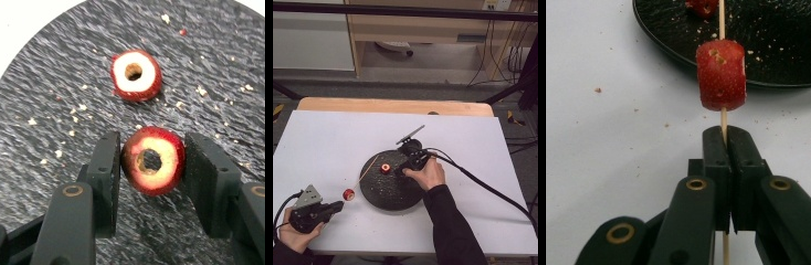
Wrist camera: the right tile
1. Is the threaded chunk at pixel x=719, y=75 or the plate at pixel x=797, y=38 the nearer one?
the threaded chunk
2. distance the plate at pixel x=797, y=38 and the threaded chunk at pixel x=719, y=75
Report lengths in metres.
0.18 m
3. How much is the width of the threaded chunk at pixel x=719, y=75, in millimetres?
17 mm
